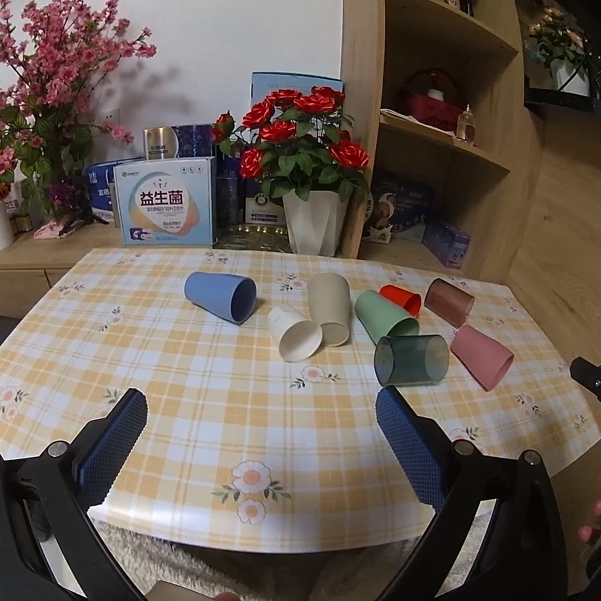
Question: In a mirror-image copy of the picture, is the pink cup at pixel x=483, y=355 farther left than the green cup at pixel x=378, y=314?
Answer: yes

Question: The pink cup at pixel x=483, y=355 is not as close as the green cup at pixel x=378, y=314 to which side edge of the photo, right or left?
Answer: left

